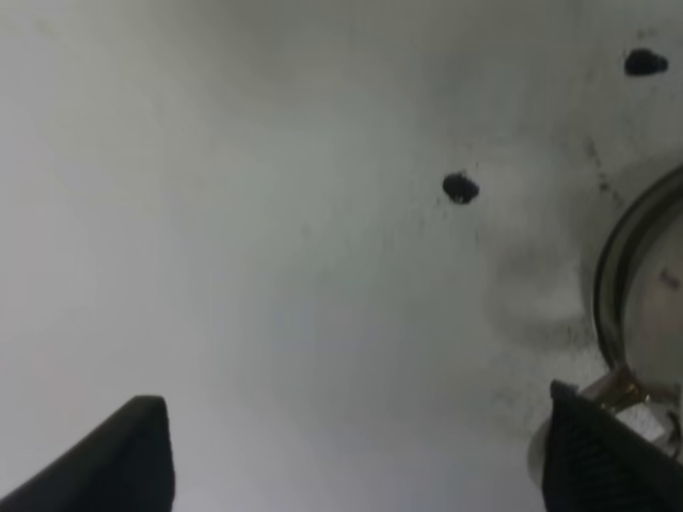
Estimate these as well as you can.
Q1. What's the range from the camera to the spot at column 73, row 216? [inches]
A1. Estimated at 11.1 inches.

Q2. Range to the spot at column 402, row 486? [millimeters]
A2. 264 millimeters, roughly.

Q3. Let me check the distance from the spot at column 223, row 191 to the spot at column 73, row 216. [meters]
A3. Best guess: 0.073 meters.

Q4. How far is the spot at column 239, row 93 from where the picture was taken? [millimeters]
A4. Maybe 247 millimeters.

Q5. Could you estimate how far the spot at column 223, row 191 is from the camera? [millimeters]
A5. 260 millimeters from the camera.

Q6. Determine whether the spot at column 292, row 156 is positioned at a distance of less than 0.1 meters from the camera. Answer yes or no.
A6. no

